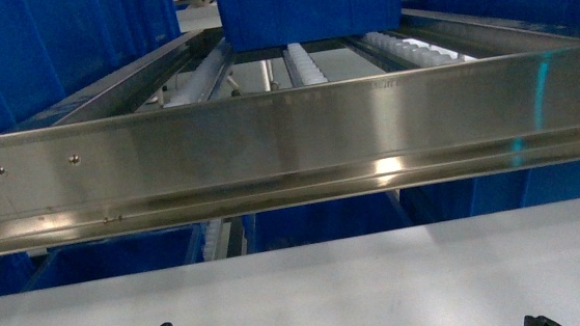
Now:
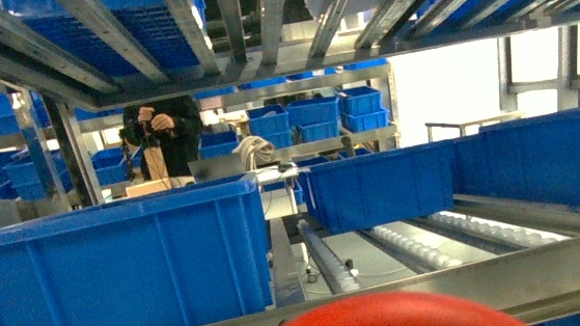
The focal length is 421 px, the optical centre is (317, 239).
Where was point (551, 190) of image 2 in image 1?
[515, 1]
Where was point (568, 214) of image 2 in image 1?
[517, 32]
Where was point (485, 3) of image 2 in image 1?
out of view
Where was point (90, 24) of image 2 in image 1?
out of view
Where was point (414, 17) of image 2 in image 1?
out of view
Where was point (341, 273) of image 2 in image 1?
[194, 95]
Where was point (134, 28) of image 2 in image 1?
out of view
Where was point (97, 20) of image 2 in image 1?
out of view
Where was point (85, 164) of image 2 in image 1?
out of view
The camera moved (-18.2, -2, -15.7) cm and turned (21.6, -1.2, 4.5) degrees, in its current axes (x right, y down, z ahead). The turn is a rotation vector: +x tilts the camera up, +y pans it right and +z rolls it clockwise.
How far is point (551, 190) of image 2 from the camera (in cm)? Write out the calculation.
Same point in image 1: (515, 1)
Lens distortion: small
Without the rotation = (515, 1) rotated by (-21.6, 1.2, -4.5) degrees = (489, 167)
Disparity in x = 489 - 551 = -62 px
Pixels from centre = 489 - 317 = 172 px
Depth = (focal length * move right - pixels from centre * move ahead) / disparity = (421 * (-18.2) - 172 * (-15.7)) / (-62) = (-7662.2 - (-2700.4)) / (-62) = -4961.8 / (-62) = 80.0 cm
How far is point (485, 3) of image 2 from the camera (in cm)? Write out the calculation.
Same point in image 1: out of view, so can't triangulate
Estimated depth ≈ 103.5 cm
